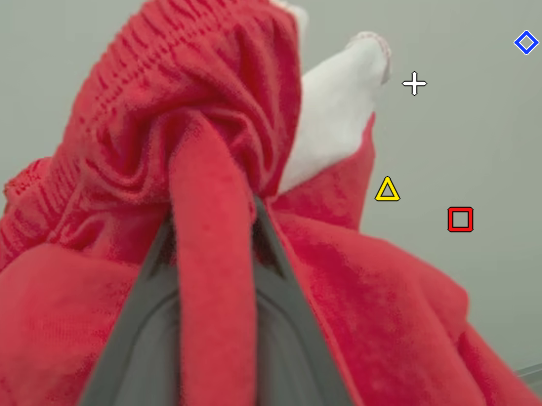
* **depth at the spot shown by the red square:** 722 mm
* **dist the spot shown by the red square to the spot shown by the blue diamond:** 248 mm
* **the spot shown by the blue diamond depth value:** 645 mm
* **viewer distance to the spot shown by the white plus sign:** 601 mm
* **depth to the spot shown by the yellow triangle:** 648 mm
